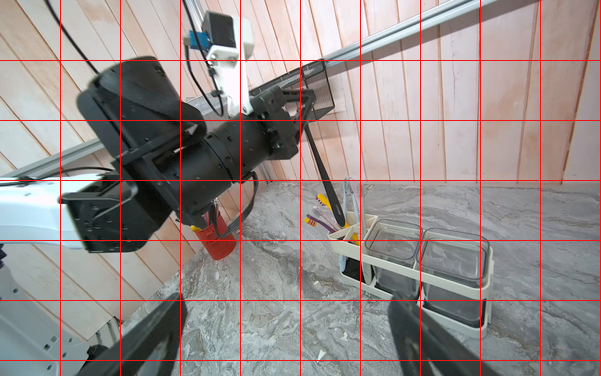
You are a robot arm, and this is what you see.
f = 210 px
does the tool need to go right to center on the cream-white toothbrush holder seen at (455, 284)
Yes.

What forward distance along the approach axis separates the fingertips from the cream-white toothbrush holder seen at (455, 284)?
About 12.7 centimetres.

